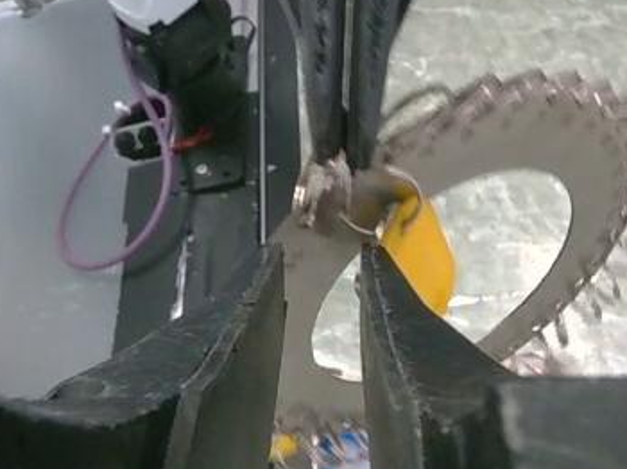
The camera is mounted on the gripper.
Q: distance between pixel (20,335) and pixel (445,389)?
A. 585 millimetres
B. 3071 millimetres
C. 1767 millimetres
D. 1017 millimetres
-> A. 585 millimetres
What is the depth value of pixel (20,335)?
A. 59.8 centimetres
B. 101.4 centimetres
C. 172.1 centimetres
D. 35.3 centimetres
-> A. 59.8 centimetres
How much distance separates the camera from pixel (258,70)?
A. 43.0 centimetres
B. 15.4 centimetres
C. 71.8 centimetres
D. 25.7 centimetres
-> C. 71.8 centimetres
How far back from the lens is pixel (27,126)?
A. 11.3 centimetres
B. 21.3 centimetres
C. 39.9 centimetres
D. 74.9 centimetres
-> D. 74.9 centimetres
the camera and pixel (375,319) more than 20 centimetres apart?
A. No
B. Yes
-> A. No
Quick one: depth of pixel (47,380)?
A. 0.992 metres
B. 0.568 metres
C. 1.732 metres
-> B. 0.568 metres
